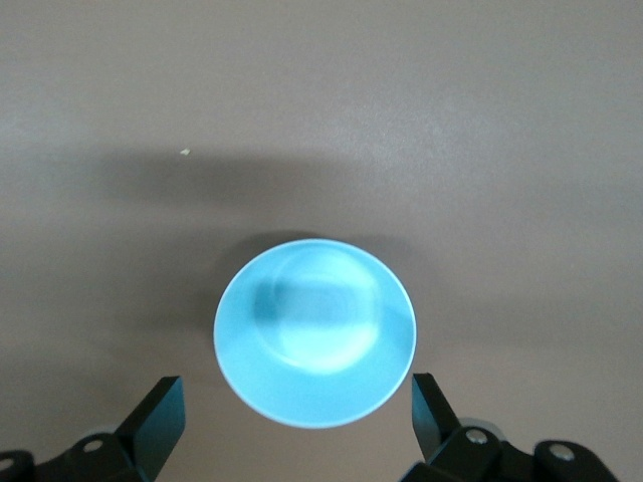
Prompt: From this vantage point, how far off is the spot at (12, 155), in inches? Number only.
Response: 10.0

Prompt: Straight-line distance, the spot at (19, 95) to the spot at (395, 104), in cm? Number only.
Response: 24.0

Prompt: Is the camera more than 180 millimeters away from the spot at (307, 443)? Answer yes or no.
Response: yes

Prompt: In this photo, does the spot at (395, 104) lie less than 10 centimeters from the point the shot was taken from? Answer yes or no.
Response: no

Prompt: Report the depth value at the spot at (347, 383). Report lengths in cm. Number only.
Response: 26.5

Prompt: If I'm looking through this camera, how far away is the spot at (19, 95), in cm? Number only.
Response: 24.6

